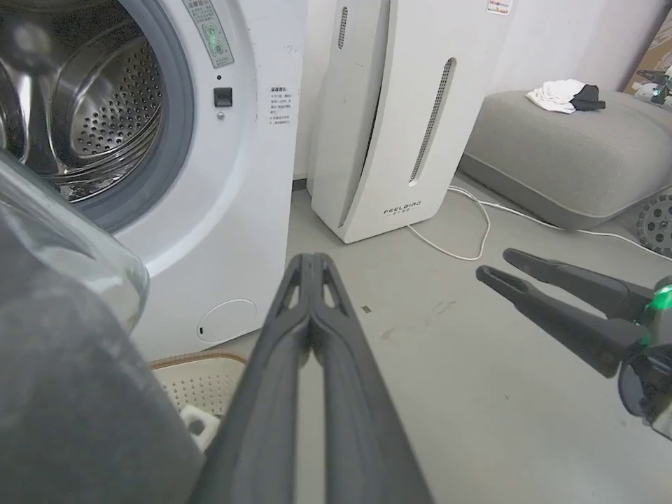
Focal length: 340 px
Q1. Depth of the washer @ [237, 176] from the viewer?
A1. From the viewpoint of this photo, the washer @ [237, 176] is 0.46 meters away.

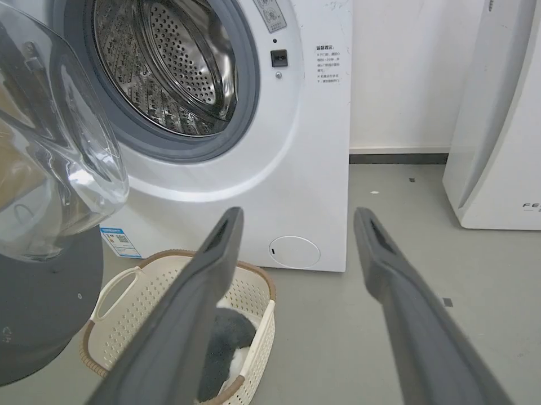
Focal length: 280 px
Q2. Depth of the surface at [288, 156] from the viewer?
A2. From the viewpoint of this photo, the surface at [288, 156] is 0.45 meters away.

